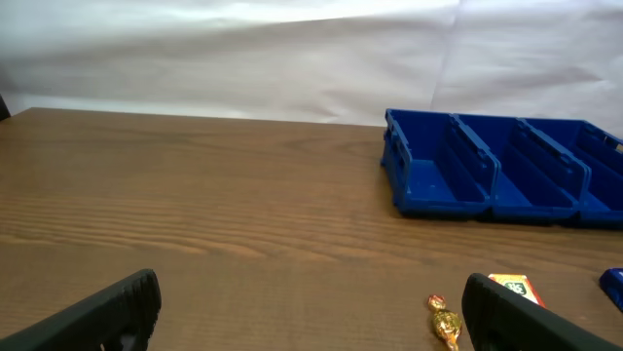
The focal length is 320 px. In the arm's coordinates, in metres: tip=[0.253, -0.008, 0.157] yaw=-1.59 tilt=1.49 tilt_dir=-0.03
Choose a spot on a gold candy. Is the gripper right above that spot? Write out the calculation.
Gold candy: at (447, 323)
Spot straight below the gripper: below the image
Offset right in the image ≈ 0.121 m
Offset up in the image ≈ 0.102 m
Image right, in the arm's axes = (cos(yaw), sin(yaw)) = (cos(-1.59), sin(-1.59)) = (-0.019, -1.000)
Image up, in the arm's axes = (-sin(yaw), cos(yaw)) = (1.000, -0.019)
Move = offset right · image right + offset up · image up = 0.121 · (-0.019, -1.000) + 0.102 · (1.000, -0.019) = (0.100, -0.123) m
Goal = tip + move = (0.253, -0.008) + (0.100, -0.123) = (0.353, -0.131) m
Length of the move = √(0.100² + (-0.123)²) = 0.159 m
Lined up (within 0.02 m)? 0.159 ≥ 0.02, so no
